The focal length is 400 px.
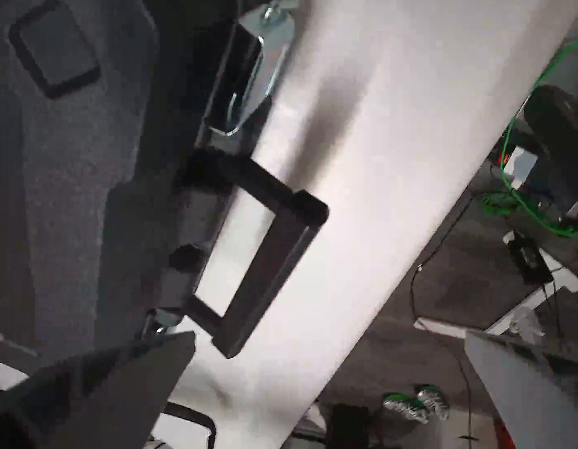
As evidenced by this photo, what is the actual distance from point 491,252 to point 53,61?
154.3cm

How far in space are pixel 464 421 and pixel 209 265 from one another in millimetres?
2577

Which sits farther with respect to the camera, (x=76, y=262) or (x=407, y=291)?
(x=407, y=291)

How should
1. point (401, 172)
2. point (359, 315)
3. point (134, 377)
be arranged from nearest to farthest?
point (134, 377), point (401, 172), point (359, 315)

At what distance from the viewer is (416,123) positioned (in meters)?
0.206

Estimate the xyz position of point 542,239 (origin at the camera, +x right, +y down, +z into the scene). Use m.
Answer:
(0.894, 0.052, 1.304)

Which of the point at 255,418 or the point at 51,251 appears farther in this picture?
the point at 255,418

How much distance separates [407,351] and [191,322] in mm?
1769

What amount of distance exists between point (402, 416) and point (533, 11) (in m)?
2.636

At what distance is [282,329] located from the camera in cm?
34.9

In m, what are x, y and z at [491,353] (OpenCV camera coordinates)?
(0.052, 0.034, 0.096)

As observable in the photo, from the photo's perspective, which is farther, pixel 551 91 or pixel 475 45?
pixel 551 91

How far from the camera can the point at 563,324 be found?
160.4 centimetres

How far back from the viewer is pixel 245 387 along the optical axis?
431mm

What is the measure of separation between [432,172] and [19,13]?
0.200 metres

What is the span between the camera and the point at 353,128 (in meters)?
0.214

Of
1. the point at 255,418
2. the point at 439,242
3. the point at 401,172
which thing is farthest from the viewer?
the point at 439,242

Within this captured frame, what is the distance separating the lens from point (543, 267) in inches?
46.02

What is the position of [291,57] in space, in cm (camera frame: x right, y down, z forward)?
(0.0, -8.2, 19.5)

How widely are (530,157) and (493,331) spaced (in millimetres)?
1041

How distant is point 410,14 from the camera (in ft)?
0.563

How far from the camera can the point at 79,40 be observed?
0.092m

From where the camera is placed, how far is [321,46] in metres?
0.189
